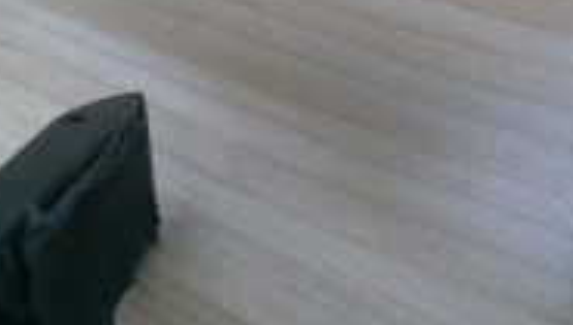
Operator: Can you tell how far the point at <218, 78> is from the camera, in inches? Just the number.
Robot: 4.5
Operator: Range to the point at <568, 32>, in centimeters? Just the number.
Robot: 11.2
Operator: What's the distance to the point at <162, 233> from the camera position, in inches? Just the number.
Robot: 4.2
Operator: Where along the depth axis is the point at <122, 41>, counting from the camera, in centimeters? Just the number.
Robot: 11.9
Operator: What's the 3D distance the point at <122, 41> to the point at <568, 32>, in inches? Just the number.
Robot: 3.1
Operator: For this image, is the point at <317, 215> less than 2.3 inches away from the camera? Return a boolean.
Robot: false
